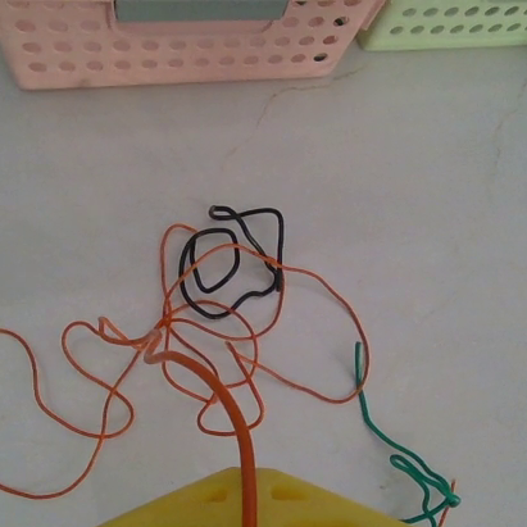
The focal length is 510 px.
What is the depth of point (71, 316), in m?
0.264
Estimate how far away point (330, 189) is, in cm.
30.8
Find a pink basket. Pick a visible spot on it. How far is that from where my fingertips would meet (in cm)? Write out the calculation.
Where the fingertips would meet: pixel (250, 494), depth ≈ 9.4 cm
Pink basket: pixel (57, 44), depth ≈ 24.7 cm
Forward = object depth - fingertip depth = 24.7 - 9.4 = 15.3 cm
Right of the fingertips ≈ -9.3 cm
Down from the fingertips ≈ -16.5 cm
Total distance = sqrt(forward^2 + right^2 + down^2) = sqrt(15.3^2 + (-9.3)^2 + (-16.5)^2) = 24.3 cm
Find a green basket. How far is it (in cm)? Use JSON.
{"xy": [408, 25], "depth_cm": 30.7}
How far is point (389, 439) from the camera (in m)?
0.281
